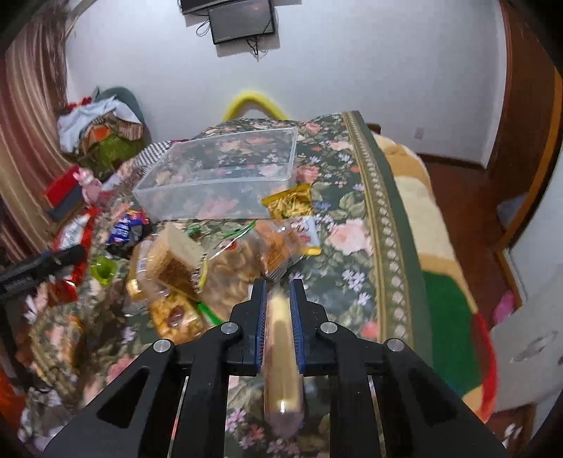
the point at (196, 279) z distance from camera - 0.176 meters
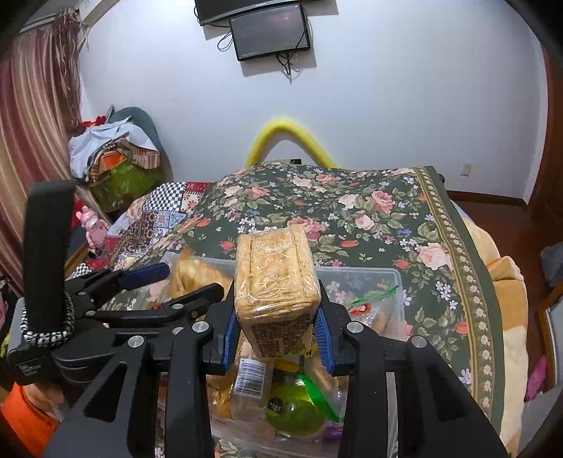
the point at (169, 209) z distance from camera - 0.810 meters
